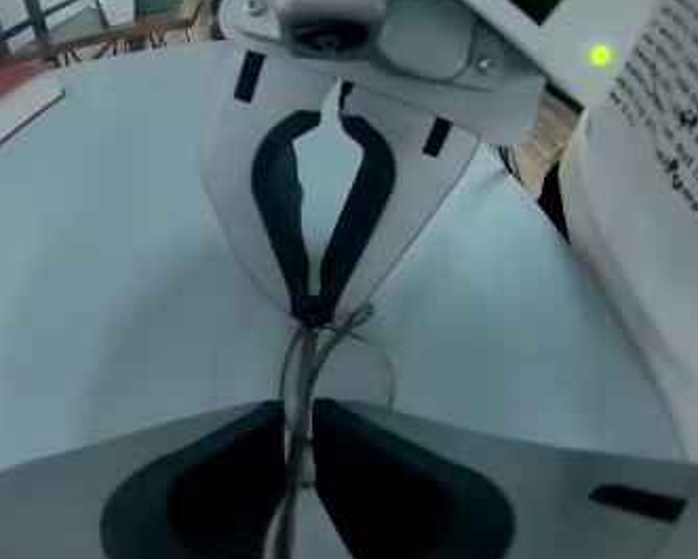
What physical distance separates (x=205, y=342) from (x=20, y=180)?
26.2cm

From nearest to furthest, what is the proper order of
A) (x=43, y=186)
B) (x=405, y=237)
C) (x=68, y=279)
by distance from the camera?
(x=405, y=237)
(x=68, y=279)
(x=43, y=186)

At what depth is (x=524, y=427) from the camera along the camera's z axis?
0.510 feet

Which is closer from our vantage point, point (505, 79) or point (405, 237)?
point (505, 79)

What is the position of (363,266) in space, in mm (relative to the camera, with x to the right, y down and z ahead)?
(6, -5, 135)

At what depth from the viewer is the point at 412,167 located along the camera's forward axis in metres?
0.117

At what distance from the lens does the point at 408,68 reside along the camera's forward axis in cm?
8.9

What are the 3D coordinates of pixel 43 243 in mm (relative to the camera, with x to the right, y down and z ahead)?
(-217, -22, 163)

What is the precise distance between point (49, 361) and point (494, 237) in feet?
0.989

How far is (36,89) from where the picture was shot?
0.787ft

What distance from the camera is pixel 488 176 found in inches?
10.97

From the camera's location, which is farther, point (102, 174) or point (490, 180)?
point (490, 180)

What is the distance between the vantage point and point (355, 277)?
0.451 feet

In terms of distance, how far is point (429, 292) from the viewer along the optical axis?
0.195 meters

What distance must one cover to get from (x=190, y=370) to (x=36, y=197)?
8.63 inches

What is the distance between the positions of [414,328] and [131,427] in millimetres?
155

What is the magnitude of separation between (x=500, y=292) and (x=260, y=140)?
0.573 feet

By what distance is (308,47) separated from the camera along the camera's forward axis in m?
0.077

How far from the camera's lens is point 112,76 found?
0.328 m

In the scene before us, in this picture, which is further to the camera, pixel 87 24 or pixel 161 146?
pixel 87 24

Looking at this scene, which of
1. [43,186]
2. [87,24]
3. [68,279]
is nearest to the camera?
[68,279]

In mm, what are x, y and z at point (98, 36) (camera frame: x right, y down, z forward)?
(-677, -676, 561)

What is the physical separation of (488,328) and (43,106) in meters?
0.538
